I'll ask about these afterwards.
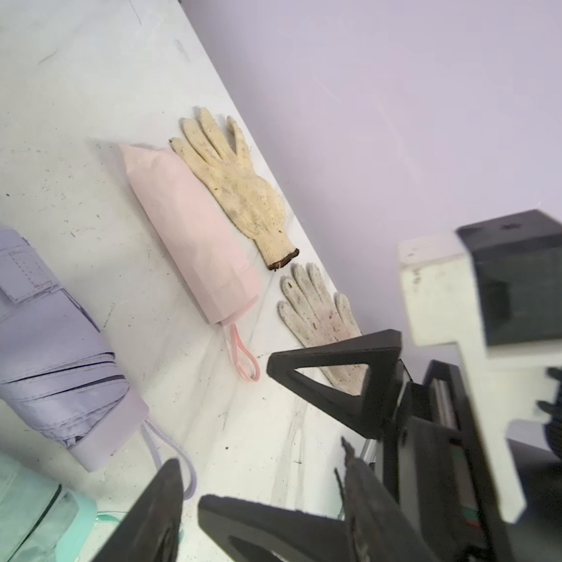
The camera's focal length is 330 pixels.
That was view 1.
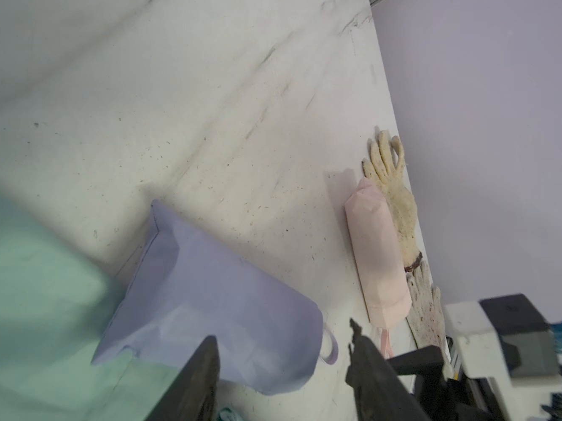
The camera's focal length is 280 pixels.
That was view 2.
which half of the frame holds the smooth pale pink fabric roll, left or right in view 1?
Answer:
Left
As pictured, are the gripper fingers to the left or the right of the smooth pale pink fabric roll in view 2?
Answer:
Left
